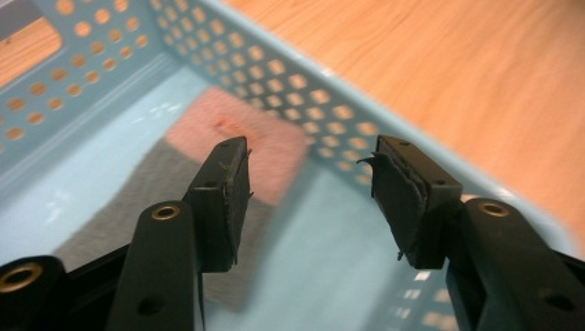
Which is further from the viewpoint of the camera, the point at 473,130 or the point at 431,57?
the point at 431,57

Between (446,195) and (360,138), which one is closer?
(446,195)

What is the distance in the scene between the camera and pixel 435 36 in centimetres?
28.1

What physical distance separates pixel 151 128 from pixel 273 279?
0.139m

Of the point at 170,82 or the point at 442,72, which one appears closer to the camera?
the point at 170,82

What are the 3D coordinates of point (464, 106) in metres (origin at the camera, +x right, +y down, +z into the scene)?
(0.146, -0.049, 0.250)

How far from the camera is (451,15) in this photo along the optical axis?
0.295 metres

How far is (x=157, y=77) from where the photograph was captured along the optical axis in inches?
9.30

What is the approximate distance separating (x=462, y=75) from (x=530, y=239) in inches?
9.67

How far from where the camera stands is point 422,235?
0.259 ft

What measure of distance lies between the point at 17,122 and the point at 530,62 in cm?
41.0

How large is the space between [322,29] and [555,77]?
0.216m

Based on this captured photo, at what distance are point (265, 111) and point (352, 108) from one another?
7.6 centimetres

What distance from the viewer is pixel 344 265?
0.191 metres

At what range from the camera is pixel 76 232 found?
18.8 centimetres

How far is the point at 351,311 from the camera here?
0.180 meters

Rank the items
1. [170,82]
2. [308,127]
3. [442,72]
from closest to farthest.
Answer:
[308,127], [170,82], [442,72]

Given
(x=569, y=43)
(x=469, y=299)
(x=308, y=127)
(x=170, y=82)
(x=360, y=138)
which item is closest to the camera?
(x=469, y=299)

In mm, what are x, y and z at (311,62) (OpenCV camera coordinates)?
(10, -51, 150)

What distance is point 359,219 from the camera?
0.203 metres

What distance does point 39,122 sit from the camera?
19.6cm

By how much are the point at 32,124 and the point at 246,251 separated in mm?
164

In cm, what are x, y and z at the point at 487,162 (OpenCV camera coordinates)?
(15.2, -0.2, 23.0)
